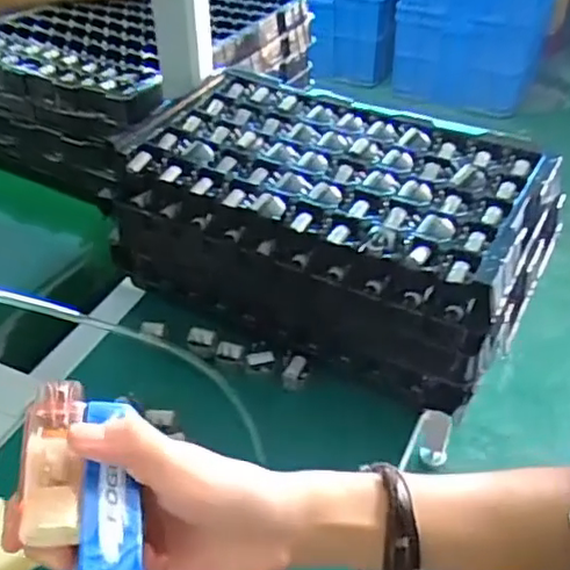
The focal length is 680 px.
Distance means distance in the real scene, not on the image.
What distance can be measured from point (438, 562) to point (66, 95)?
0.631m

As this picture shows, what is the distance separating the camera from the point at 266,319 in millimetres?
603

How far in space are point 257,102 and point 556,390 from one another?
1.131 m

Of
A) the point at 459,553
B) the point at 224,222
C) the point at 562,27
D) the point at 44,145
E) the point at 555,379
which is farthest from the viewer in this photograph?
the point at 562,27

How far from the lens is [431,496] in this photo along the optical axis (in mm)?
359

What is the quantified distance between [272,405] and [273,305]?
0.283 feet

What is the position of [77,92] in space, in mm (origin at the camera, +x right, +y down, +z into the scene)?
(-231, -214, 757)

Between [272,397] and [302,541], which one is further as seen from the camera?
[272,397]

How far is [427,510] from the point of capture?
357mm

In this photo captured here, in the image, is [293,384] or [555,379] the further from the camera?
[555,379]

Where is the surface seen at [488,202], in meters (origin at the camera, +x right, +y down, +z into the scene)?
(0.159, -0.065, 0.531)

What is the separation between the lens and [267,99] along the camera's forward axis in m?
0.657

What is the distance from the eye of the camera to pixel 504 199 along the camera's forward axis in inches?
21.31

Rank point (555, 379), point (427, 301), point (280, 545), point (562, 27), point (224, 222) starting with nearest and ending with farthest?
1. point (280, 545)
2. point (427, 301)
3. point (224, 222)
4. point (555, 379)
5. point (562, 27)

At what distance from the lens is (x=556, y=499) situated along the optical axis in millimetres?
392

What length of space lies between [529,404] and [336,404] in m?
1.036

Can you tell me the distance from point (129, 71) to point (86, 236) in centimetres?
20.1

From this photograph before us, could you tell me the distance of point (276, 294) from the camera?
57.7 centimetres

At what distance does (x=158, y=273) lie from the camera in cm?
63.4

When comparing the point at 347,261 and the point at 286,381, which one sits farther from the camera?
the point at 286,381

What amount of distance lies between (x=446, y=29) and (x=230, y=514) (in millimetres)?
2048

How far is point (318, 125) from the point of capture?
0.625 metres

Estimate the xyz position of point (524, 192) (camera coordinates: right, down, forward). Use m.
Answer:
(0.190, -0.074, 0.537)
